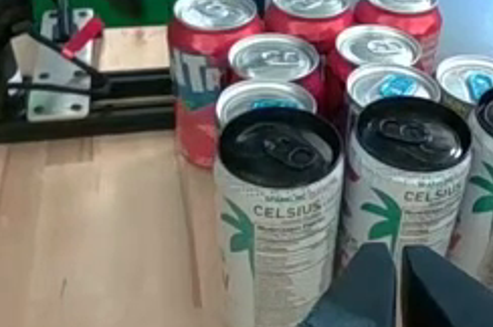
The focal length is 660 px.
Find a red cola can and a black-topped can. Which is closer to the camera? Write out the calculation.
Red cola can: pixel (308, 13), depth ~ 44.4 cm
Black-topped can: pixel (277, 170), depth ~ 27.4 cm
Compare the depths: 27.4 < 44.4
Closer to the camera: black-topped can
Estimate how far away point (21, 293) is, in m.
0.454
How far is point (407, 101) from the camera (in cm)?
31.7
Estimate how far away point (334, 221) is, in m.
0.290
